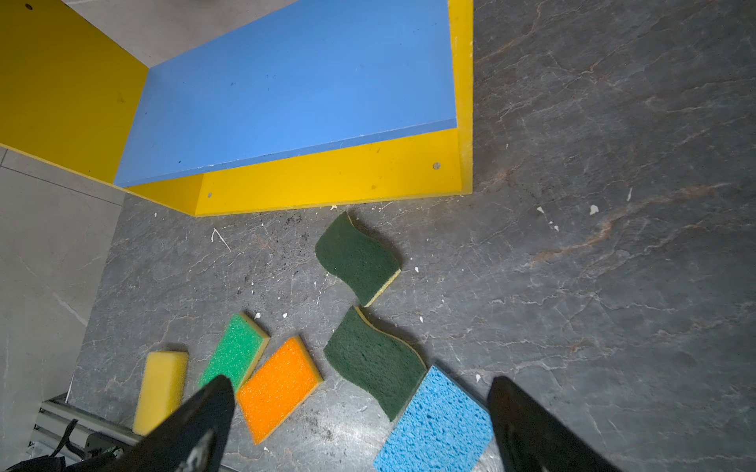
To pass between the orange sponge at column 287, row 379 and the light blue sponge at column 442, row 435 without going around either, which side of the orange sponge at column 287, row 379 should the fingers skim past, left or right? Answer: Right
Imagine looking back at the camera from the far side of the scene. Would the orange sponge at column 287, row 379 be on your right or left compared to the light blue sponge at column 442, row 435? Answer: Right
